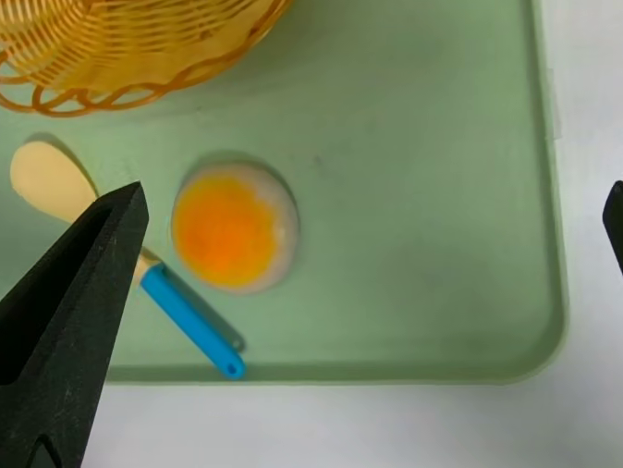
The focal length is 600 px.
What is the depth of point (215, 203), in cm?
29.0
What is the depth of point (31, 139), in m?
0.353
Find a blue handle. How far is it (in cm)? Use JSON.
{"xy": [200, 331], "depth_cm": 32.4}
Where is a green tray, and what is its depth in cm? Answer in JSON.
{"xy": [380, 100], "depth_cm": 28.1}
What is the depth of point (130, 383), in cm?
37.5
